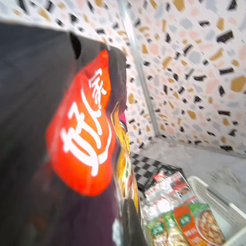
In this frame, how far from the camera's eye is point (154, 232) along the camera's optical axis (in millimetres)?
402

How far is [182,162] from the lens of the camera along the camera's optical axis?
2.341ft

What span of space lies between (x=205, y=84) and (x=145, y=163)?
1.568ft

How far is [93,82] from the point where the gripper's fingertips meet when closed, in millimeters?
79

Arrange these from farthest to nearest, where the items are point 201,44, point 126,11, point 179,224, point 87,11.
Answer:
1. point 126,11
2. point 87,11
3. point 201,44
4. point 179,224

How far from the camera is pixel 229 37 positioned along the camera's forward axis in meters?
0.536

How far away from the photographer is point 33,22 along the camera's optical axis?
0.571 meters

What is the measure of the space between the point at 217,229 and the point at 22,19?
963mm

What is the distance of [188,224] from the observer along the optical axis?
0.399m

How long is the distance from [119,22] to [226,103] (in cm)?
70.0

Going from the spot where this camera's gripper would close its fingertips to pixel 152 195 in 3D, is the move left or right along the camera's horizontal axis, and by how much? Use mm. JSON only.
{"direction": "right", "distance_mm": 107}

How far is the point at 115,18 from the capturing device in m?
0.790

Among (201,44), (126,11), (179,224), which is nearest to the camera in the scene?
(179,224)

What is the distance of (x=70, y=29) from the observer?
65.6cm

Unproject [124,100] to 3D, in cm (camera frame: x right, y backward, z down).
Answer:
(0.1, -13.2, -2.0)

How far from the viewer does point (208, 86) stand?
0.658 m

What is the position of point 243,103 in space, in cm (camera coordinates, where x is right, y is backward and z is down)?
(51.9, -59.0, -7.5)

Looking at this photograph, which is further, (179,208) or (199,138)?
(199,138)

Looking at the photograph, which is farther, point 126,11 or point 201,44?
point 126,11

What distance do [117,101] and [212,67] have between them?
674mm

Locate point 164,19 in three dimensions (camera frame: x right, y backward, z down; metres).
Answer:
(0.195, -0.663, -0.454)

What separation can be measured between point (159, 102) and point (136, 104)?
5.88 inches

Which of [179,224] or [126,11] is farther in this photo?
[126,11]

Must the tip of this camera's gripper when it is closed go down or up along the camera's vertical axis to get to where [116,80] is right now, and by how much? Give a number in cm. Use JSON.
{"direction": "up", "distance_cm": 8.5}

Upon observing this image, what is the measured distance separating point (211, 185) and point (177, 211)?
238mm

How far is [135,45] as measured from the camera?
82.8cm

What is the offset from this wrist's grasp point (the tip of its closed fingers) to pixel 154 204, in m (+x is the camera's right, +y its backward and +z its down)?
(0.108, -0.368, 0.209)
